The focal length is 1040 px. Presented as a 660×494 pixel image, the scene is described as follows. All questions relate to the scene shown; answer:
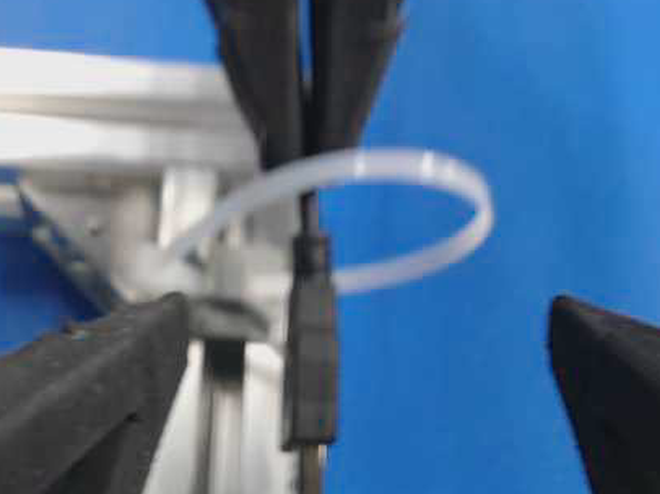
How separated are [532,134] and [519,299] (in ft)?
0.171

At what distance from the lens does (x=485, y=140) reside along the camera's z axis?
0.879ft

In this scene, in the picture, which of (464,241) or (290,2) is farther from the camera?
(464,241)

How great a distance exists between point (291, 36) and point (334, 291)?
0.042 meters

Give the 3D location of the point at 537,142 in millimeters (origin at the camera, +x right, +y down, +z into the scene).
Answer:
(54, -27, 270)

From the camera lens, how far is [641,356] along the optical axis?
11.4 cm

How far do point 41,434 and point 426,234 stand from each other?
0.162 meters

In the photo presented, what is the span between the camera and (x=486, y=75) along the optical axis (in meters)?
0.281

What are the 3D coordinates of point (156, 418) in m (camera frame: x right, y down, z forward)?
(-0.023, 0.023, 0.140)

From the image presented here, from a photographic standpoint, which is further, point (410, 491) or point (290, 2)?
point (410, 491)

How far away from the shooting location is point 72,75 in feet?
0.744

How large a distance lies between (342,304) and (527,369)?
4.4cm

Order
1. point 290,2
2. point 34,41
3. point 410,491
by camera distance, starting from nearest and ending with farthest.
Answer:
point 290,2 → point 410,491 → point 34,41

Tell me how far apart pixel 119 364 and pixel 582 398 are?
6.0cm

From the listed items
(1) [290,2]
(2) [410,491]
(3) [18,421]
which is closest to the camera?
(3) [18,421]

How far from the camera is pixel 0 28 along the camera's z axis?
0.268 meters

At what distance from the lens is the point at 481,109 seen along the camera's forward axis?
10.78 inches

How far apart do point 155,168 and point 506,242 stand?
0.286 ft

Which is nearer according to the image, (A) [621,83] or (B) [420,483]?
(B) [420,483]

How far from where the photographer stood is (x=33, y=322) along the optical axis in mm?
224

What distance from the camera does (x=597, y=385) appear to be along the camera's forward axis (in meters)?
0.128

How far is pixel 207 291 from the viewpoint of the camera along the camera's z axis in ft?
0.638

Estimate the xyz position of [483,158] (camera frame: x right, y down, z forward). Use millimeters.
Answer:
(39, -23, 264)
